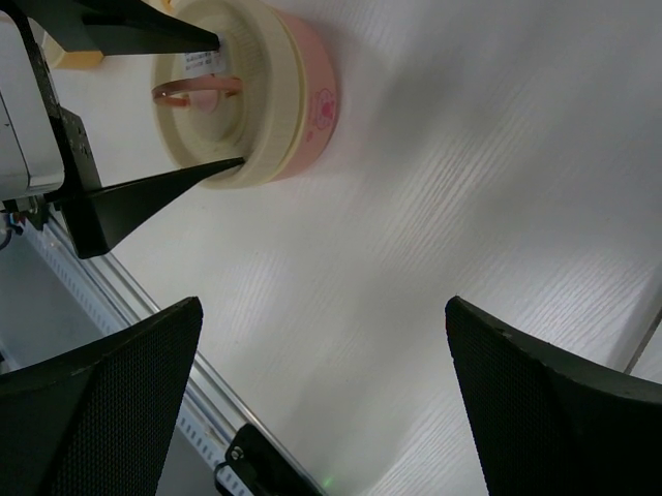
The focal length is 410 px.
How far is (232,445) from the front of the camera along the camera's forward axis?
0.435m

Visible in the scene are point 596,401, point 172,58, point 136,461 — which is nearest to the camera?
point 596,401

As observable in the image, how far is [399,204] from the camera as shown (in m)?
0.265

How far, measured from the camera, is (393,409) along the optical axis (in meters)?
0.310

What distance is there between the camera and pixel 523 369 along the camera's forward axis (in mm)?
92

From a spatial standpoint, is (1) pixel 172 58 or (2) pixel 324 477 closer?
(1) pixel 172 58

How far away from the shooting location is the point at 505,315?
244 millimetres

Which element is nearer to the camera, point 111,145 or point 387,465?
point 387,465

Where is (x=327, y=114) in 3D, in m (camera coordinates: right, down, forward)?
(-0.002, -0.090, 0.266)

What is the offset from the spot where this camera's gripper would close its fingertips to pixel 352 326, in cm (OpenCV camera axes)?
(2.0, 3.7, 16.3)

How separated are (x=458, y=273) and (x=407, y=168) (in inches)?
2.89

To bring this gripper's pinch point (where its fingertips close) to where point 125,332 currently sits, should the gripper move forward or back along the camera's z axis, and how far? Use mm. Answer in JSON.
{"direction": "back", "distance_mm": 42}

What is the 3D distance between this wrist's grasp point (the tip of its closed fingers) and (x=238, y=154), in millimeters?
132

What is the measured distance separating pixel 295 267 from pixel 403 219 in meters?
0.105

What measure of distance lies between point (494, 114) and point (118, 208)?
193 mm

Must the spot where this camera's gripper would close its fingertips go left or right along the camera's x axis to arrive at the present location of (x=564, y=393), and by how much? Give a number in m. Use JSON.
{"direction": "right", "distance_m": 0.048}

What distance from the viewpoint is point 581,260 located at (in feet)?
0.703

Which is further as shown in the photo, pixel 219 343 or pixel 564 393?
pixel 219 343

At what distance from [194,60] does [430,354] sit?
244 mm

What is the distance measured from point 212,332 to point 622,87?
1.248 ft

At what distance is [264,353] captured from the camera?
0.378m

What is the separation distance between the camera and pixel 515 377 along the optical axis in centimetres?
9.6

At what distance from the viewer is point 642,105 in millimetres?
185

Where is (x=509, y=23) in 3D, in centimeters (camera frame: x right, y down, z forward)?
(9.1, -11.7, 20.5)

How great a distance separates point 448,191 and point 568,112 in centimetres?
7.3

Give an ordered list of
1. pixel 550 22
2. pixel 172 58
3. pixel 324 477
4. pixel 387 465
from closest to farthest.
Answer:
pixel 550 22, pixel 172 58, pixel 387 465, pixel 324 477

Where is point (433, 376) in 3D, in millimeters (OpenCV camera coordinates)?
(72, 88, 283)
